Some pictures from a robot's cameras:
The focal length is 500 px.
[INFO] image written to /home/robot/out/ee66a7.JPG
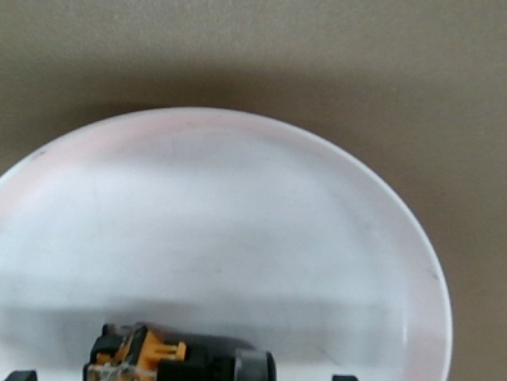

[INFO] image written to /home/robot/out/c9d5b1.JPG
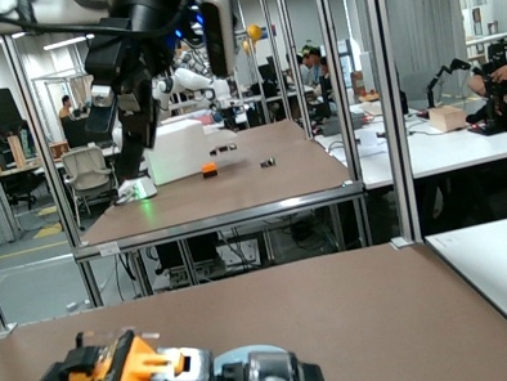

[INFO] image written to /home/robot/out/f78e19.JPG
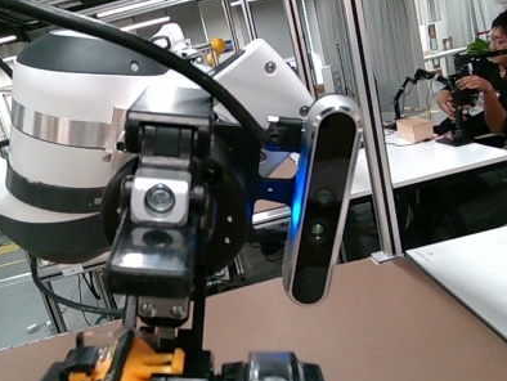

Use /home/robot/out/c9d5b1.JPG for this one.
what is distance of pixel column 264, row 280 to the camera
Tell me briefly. About 50.4 inches.
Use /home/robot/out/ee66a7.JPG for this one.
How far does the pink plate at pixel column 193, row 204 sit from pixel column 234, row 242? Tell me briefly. Straight line: 0.8 inches.
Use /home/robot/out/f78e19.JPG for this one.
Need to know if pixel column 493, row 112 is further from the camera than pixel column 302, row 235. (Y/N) Y
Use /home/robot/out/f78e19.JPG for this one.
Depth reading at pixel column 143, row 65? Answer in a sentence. It's about 9.5 inches away.
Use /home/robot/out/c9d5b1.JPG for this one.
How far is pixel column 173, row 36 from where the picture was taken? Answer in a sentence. The depth is 19.2 inches.
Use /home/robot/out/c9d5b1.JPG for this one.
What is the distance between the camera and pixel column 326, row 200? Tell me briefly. About 75.3 inches from the camera.
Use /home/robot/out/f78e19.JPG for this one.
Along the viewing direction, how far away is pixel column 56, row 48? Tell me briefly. Roughly 9.9 inches from the viewpoint.
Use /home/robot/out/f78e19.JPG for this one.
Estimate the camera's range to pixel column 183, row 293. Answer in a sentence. I'd say 5.5 inches.
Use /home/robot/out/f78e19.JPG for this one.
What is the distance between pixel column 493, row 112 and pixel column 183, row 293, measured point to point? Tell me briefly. Estimated: 99.4 inches.
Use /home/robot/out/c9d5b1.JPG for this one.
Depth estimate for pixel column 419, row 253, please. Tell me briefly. Roughly 48.8 inches.
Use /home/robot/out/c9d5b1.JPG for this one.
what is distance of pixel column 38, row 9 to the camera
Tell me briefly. 21.4 inches.
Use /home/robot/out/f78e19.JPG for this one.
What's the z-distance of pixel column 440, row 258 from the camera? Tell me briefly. 46.9 inches.
